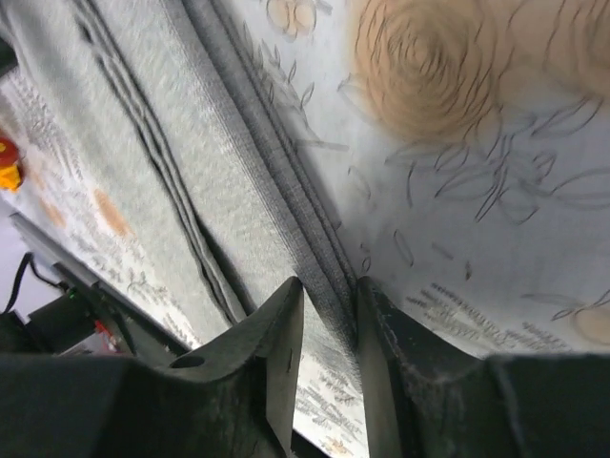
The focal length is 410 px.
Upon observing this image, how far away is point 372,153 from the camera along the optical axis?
11.9 cm

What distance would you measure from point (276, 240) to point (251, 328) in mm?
63

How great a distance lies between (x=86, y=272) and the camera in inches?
20.38

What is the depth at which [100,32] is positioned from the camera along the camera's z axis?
183 mm

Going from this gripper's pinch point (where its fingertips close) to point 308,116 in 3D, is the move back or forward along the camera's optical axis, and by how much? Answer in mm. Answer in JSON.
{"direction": "back", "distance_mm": 19}

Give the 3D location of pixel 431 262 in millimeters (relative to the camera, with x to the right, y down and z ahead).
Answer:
(38, 10, 123)

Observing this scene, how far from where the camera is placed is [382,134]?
0.113 m

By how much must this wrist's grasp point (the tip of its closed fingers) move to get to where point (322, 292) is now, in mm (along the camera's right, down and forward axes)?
(-2, 3, 2)

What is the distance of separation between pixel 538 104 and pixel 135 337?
1.585 feet

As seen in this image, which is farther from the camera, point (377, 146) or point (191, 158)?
point (191, 158)

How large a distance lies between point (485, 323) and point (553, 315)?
0.068 feet

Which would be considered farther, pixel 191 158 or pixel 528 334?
pixel 191 158

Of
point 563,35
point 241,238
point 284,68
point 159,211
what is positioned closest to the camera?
point 563,35

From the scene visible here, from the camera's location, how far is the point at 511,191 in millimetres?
95

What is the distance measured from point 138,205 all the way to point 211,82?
0.112 m

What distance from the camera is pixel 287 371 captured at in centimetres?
9.9

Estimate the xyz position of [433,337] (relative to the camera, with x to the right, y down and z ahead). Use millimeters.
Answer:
(28, 23, 87)

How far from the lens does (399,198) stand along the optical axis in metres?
0.120

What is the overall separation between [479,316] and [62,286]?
59.7 centimetres

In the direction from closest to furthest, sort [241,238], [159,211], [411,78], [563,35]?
[563,35], [411,78], [241,238], [159,211]

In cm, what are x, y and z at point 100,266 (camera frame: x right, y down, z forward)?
(-20.9, 3.9, 43.4)

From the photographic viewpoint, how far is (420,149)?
0.107m

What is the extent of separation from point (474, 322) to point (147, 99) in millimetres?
158

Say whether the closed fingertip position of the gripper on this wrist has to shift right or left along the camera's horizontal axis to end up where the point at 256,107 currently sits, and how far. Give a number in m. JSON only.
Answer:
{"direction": "left", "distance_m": 0.025}

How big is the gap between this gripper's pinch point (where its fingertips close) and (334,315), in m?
0.014

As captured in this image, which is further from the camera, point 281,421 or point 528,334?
point 528,334

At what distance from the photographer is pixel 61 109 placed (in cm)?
23.4
